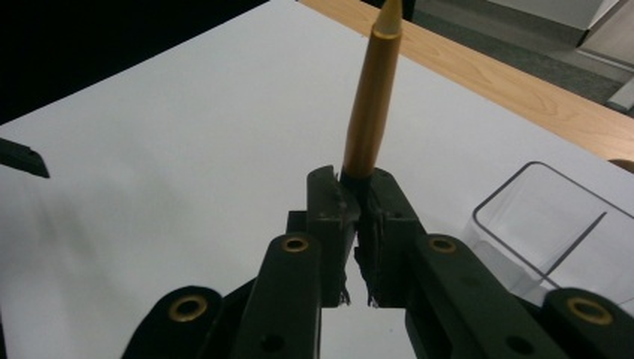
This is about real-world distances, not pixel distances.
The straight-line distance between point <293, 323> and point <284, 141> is 12.5in.
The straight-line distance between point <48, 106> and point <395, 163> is 18.3in.
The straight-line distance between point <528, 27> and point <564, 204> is 65.4in.
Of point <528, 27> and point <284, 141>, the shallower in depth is point <284, 141>.
